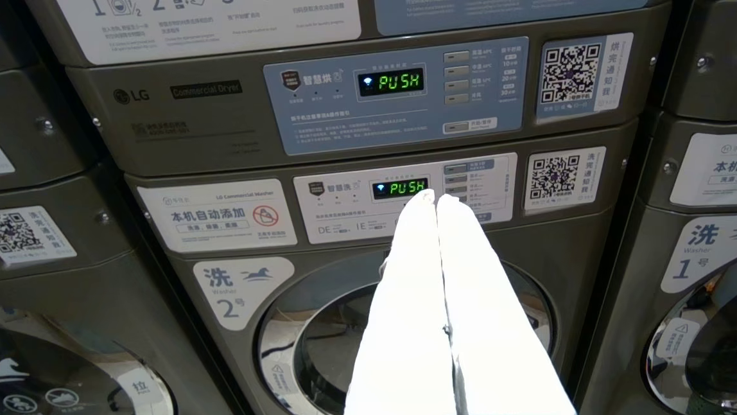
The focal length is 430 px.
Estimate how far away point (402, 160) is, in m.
0.514
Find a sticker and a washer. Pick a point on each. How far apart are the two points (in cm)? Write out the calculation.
Sticker: pixel (218, 216), depth ≈ 54.9 cm
Washer: pixel (692, 390), depth ≈ 83.1 cm
Difference in the image plane ≈ 88.1 cm
Depth difference = 83.1 - 54.9 = 28.2 cm
Total distance = √(difference in the image plane² + depth difference²) = √(88.1² + 28.2²) = 92.5 cm
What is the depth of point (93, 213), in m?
0.568
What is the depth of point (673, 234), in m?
0.611
